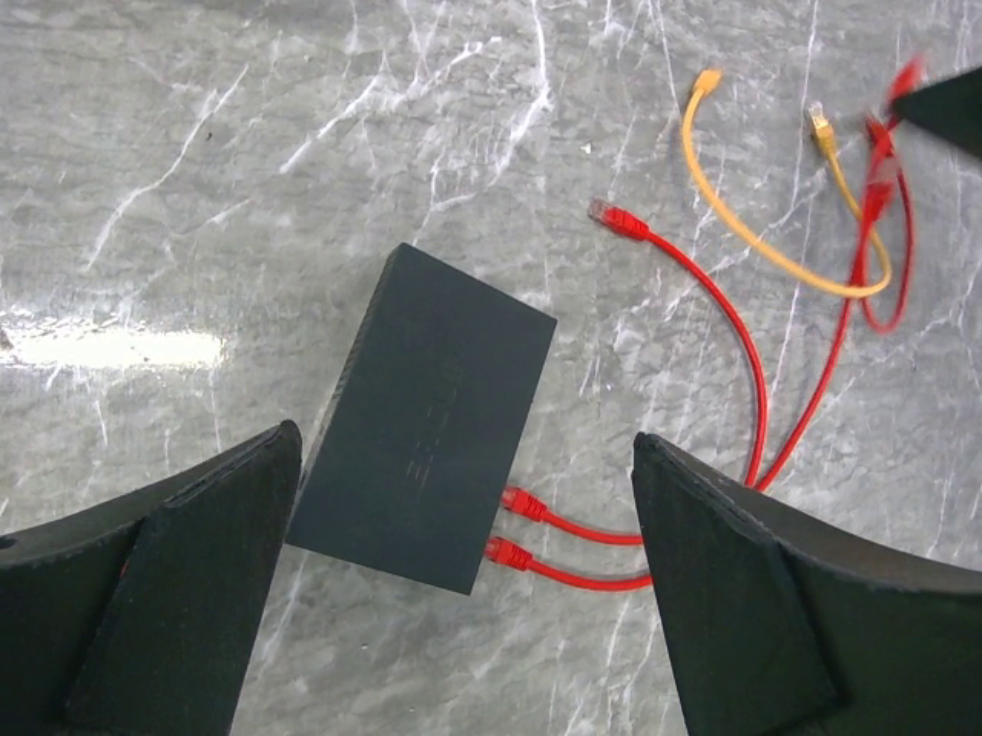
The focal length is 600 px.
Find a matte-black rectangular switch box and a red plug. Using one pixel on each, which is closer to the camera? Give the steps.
Matte-black rectangular switch box: pixel (410, 466), depth ≈ 30.2 cm
Red plug: pixel (616, 218), depth ≈ 38.7 cm
Depths: 30.2 < 38.7
Answer: matte-black rectangular switch box
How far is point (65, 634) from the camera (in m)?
0.068
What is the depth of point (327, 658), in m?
0.300
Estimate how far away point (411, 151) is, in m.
0.343
